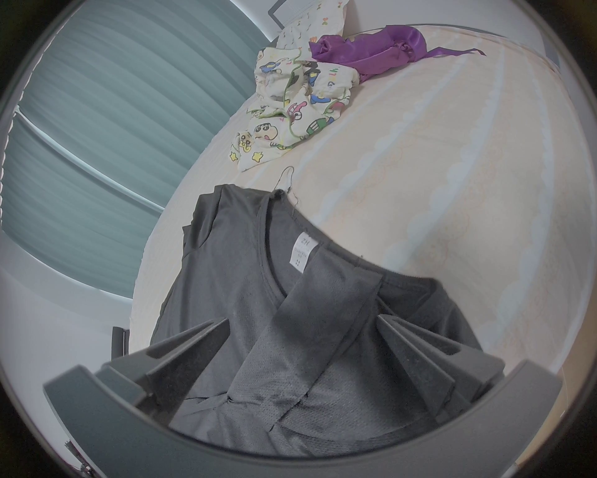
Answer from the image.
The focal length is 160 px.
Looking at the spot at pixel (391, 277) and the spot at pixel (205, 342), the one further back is the spot at pixel (391, 277).
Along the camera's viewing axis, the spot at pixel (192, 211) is 15.9 in out.
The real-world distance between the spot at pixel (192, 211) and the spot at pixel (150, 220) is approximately 56.4 in.
